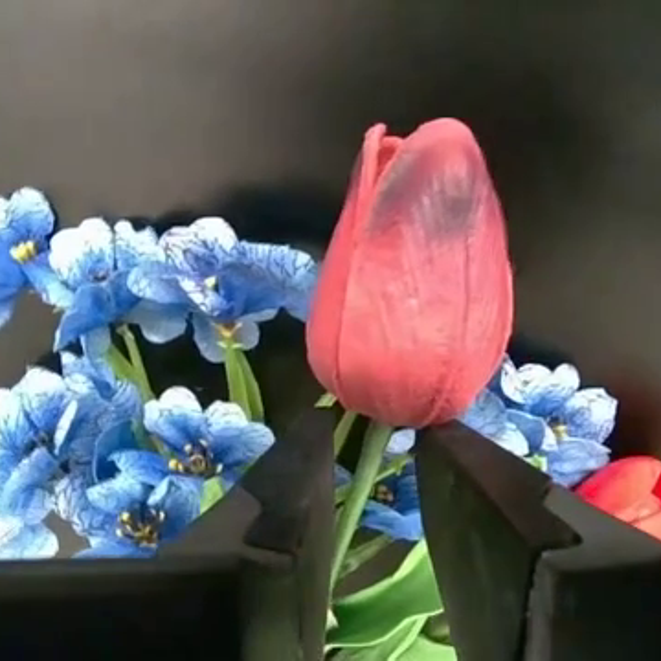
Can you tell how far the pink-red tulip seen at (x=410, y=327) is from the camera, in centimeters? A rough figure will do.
9 cm

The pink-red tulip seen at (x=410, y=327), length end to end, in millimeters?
46 mm

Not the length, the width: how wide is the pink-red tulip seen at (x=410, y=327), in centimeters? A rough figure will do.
3 cm

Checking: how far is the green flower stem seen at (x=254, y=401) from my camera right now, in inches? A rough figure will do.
5 in

